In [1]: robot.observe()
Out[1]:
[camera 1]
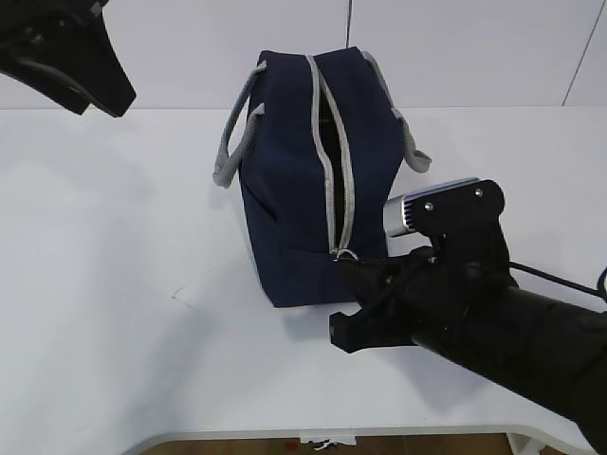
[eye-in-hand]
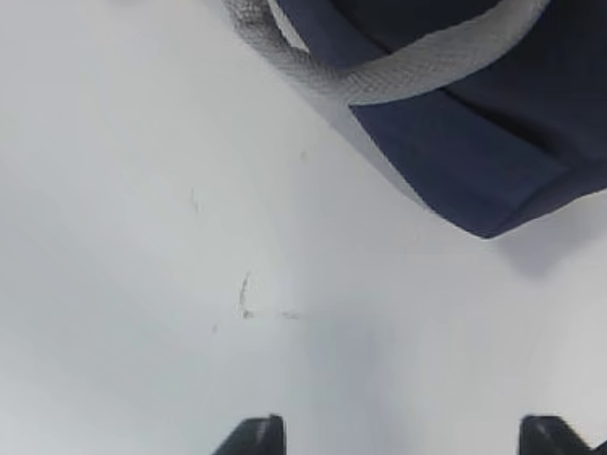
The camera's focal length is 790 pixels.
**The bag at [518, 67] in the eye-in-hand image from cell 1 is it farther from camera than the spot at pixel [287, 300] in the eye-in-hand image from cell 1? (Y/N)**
N

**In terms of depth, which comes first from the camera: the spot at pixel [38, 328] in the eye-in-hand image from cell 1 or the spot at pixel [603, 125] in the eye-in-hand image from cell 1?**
spot at pixel [603, 125] in the eye-in-hand image from cell 1

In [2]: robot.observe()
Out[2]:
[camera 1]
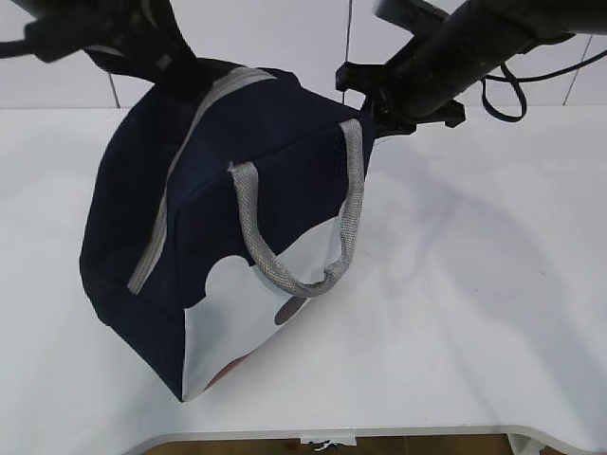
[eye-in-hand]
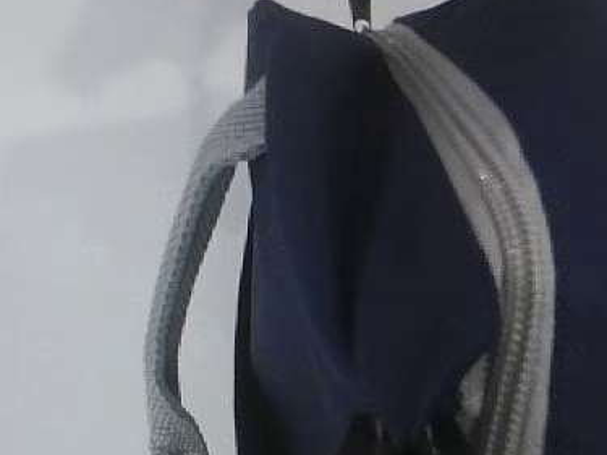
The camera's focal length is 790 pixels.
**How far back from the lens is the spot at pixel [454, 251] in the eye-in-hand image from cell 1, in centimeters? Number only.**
37.7

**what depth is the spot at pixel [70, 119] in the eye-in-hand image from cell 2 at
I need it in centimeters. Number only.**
46.6

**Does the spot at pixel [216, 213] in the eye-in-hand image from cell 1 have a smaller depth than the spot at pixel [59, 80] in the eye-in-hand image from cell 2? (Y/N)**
Y

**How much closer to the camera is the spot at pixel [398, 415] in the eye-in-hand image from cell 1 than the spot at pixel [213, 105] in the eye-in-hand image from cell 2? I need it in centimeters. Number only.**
8.2

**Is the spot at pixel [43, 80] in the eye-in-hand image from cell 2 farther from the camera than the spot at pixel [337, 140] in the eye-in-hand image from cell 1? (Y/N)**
Y

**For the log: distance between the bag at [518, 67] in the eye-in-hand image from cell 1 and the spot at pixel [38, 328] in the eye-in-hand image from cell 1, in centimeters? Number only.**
23.9

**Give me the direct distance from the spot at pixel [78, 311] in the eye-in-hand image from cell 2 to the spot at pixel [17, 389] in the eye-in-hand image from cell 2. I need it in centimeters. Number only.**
4.7

